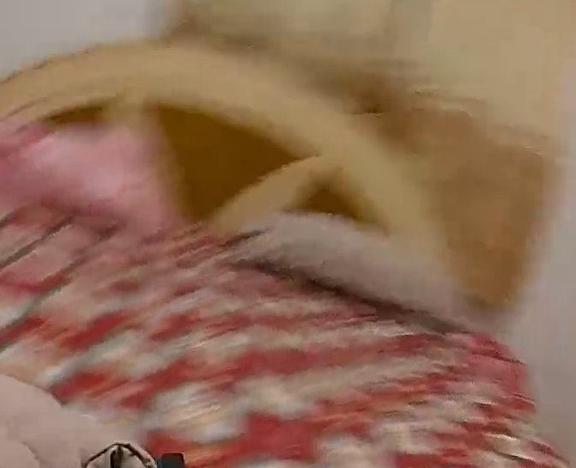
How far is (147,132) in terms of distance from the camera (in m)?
1.430

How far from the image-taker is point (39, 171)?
3.339 feet

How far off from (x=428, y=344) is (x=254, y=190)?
63.4cm

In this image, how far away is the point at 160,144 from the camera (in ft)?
4.728

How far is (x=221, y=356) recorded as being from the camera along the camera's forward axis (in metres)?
0.707

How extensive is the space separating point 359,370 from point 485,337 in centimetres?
97.0

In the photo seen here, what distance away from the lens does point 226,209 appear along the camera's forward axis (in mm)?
1500

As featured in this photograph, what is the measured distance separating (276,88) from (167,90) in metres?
0.305

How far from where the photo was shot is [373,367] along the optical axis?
93.2 cm

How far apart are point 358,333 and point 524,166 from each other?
92.3 cm

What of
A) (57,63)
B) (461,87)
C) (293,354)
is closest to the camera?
(293,354)

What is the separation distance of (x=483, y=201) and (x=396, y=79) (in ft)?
1.504

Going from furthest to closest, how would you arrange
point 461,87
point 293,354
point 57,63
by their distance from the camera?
1. point 461,87
2. point 57,63
3. point 293,354

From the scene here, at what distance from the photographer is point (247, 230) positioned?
1.344 m

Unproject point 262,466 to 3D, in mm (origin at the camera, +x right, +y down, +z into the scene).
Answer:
(-18, 220, 472)

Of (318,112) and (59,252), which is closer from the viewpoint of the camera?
(59,252)

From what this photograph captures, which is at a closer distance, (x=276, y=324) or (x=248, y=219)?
(x=276, y=324)

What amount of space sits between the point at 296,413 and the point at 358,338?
48.7cm

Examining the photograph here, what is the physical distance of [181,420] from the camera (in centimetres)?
49.6

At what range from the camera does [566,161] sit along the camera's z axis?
169.1 cm

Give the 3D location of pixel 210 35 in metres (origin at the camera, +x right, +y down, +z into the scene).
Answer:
(-0.194, -0.589, 1.482)

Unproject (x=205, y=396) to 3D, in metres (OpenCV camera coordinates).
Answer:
(-0.090, 0.182, 0.571)

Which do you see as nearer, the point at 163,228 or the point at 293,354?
the point at 293,354
